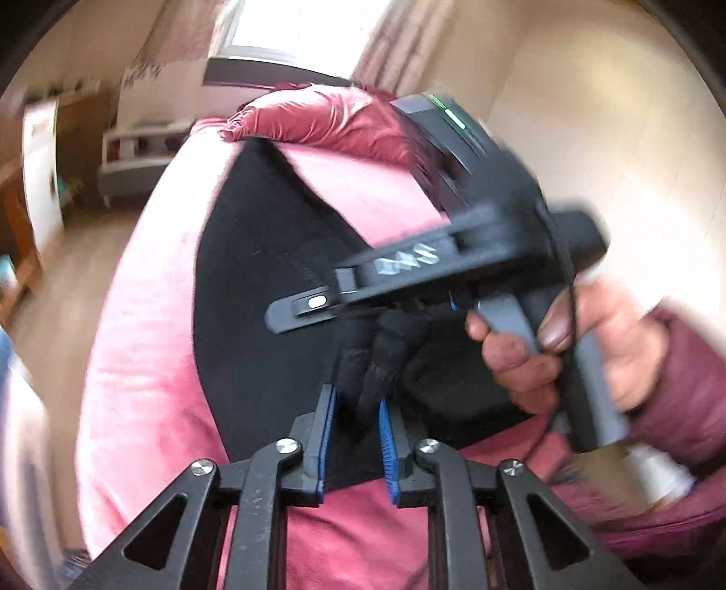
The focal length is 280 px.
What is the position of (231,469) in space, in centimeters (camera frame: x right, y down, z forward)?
(-3.7, 4.5, 6.6)

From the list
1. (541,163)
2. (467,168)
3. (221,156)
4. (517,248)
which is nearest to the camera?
(517,248)

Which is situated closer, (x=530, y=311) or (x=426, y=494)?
(x=426, y=494)

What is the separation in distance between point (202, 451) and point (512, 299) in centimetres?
23.7

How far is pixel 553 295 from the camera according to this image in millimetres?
116

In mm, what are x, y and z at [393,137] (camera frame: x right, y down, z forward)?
(165, -840, 1108)

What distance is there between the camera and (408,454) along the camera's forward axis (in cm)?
7.2

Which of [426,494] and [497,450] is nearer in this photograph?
[426,494]

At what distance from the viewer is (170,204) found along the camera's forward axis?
15.61 inches

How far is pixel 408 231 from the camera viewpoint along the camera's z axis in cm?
58.4

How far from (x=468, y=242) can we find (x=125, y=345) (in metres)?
0.29

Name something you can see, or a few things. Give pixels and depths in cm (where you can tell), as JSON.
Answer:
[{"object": "rumpled red quilt", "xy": [327, 123], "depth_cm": 95.9}, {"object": "low shelf", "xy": [132, 154]}, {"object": "pink bed", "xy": [145, 354], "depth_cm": 20.4}]

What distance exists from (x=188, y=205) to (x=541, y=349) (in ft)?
1.78

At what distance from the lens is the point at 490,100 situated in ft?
6.01

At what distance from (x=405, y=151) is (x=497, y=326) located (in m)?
1.30

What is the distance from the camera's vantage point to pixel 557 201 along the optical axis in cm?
155.6

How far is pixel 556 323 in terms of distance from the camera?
0.11m

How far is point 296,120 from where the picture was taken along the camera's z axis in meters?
0.90
